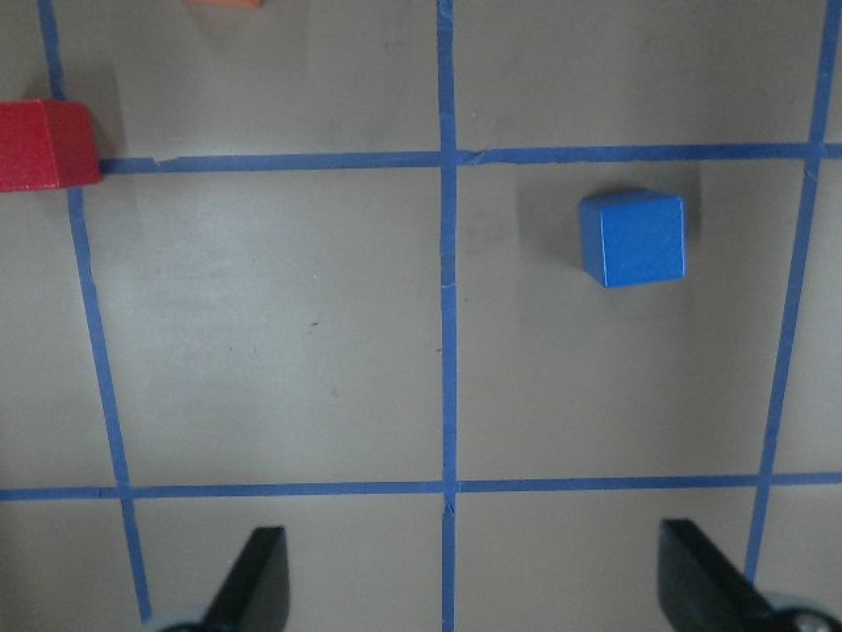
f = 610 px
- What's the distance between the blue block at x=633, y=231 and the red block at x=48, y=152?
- about 34.2 centimeters
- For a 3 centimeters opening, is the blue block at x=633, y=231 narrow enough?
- nope
